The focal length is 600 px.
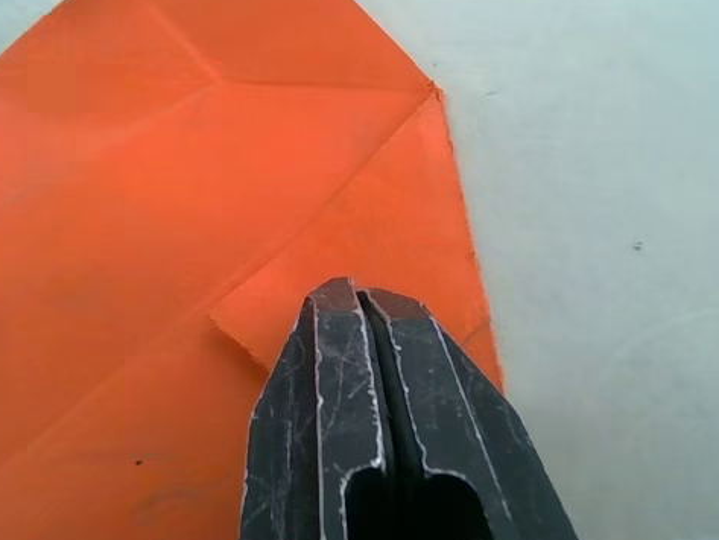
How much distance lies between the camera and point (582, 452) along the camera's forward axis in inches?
3.93

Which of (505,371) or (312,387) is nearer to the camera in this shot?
(312,387)

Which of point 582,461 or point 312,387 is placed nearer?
point 312,387

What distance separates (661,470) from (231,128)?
0.108m

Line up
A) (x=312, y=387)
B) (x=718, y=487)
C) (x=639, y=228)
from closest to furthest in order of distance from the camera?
1. (x=312, y=387)
2. (x=718, y=487)
3. (x=639, y=228)

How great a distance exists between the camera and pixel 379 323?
0.078 meters

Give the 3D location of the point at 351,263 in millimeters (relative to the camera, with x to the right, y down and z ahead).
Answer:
(-2, -1, 114)

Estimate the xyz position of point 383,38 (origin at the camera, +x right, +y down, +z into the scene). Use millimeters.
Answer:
(6, -60, 151)

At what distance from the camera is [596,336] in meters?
0.112

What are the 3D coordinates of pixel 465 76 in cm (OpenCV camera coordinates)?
(2.7, -4.9, 14.9)

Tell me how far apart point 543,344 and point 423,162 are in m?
0.046

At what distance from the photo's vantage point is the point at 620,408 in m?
0.104

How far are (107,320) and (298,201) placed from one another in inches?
1.76

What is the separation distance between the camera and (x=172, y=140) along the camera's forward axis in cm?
13.3

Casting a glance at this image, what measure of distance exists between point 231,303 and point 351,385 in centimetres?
5.1

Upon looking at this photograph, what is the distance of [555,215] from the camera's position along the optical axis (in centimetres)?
12.7

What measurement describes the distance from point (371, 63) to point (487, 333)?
0.251ft

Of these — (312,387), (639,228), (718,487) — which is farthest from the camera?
(639,228)

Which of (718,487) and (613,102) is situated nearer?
(718,487)

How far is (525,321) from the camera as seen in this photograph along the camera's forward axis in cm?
11.3

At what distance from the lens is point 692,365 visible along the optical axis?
10.9 centimetres

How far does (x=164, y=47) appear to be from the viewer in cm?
14.9

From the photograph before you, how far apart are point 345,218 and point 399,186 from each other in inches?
0.56
